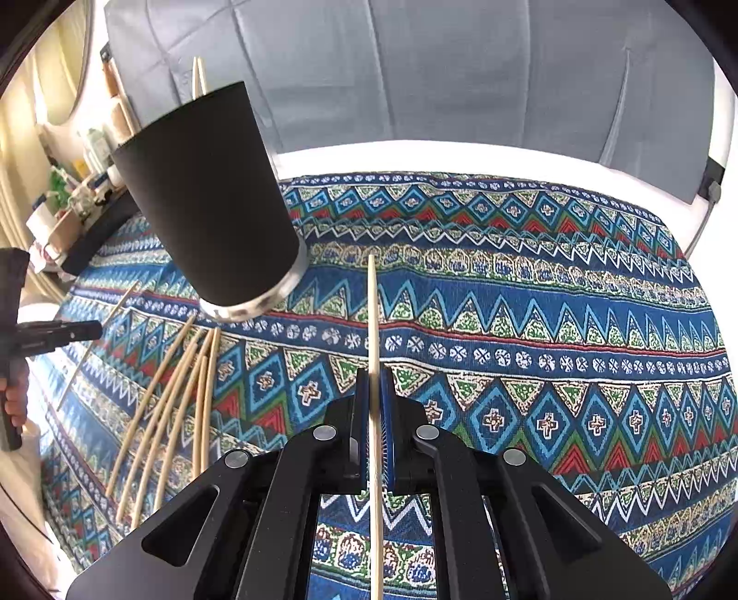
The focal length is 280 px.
**What is the distance between the grey cushioned backrest seen at column 415, row 69 and the patterned blue tablecloth seen at column 554, row 323, measured point to point?**
Straight line: 359 mm.

**Depth-wise, which is further back, pixel column 254, row 501 or the grey cushioned backrest seen at column 415, row 69?**
The grey cushioned backrest seen at column 415, row 69 is the more distant one.

**Distance, pixel column 404, row 82 to pixel column 564, row 124?**
241 mm or so.

**I want to know how far pixel column 564, row 124 is from the camera.**
Close to 271 mm.

**Say which is nearer to the lens: pixel column 318, row 440 or the patterned blue tablecloth seen at column 554, row 323.**
I'd say pixel column 318, row 440.

